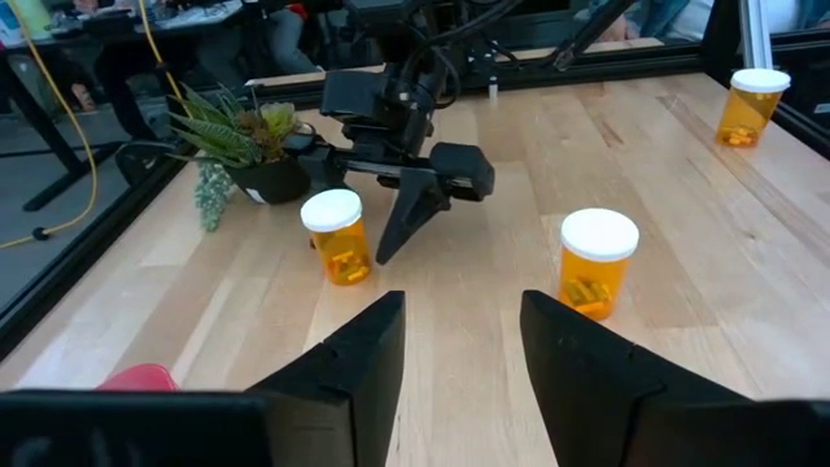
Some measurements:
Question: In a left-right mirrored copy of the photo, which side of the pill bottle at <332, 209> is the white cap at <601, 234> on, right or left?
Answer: left

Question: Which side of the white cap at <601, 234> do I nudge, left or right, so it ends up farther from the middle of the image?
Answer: left

